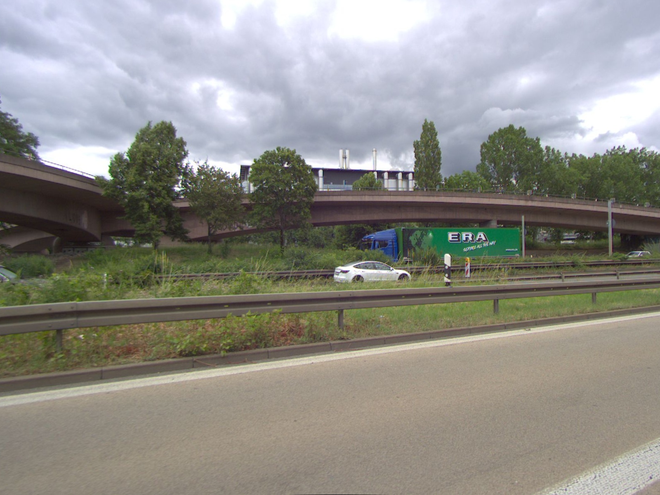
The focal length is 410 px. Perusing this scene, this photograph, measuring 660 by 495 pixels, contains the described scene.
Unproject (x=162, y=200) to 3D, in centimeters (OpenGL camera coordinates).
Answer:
(-1563, 419, -3849)

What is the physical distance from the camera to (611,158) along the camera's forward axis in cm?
7443

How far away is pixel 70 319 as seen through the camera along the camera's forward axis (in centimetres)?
501

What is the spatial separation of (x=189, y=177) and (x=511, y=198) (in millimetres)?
36927

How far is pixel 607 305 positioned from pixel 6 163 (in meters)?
36.7

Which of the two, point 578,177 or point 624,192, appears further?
point 624,192

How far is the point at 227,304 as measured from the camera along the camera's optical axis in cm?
599

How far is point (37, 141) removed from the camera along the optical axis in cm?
4999

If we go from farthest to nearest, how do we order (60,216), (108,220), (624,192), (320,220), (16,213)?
(624,192) > (108,220) > (320,220) > (60,216) > (16,213)

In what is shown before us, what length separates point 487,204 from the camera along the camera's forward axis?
50.7 meters

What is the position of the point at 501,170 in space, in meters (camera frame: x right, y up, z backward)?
(29.11, 12.55, -68.21)

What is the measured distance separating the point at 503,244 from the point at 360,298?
35967 mm

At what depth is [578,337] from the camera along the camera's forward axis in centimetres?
697

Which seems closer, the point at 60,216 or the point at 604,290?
the point at 604,290

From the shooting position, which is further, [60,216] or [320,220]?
[320,220]

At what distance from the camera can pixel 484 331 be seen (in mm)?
7433

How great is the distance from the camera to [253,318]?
19.8ft

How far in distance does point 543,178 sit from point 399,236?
149ft

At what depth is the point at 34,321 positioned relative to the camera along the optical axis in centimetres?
483

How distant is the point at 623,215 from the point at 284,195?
156 ft

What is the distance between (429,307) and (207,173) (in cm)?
3828

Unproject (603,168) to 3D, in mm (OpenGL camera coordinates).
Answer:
(49300, 13718, -71980)

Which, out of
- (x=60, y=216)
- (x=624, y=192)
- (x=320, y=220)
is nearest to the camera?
(x=60, y=216)
